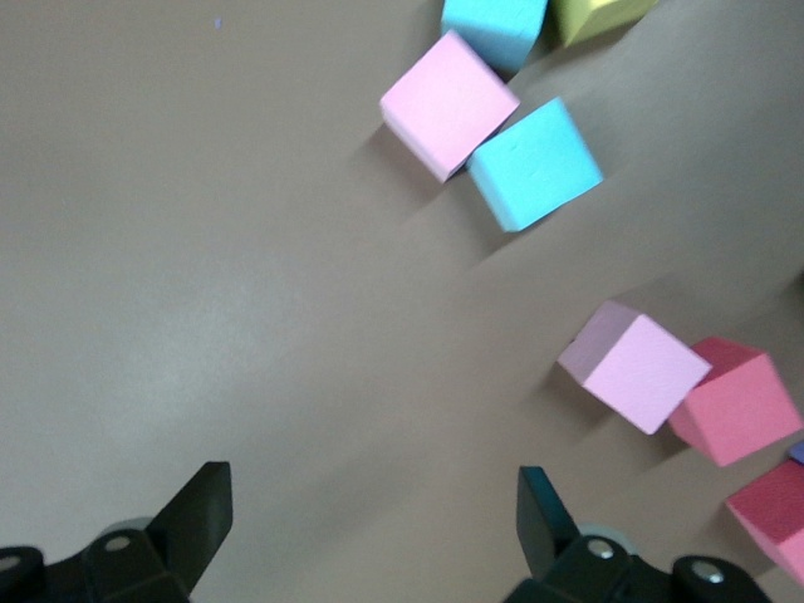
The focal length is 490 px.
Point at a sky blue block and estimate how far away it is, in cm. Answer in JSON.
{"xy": [537, 163], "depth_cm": 30.2}
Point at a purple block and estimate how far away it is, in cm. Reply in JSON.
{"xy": [626, 361], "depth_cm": 31.4}
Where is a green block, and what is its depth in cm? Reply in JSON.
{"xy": [582, 19], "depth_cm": 30.8}
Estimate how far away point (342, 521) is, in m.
0.407
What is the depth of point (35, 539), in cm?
42.3
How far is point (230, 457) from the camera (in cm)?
40.4
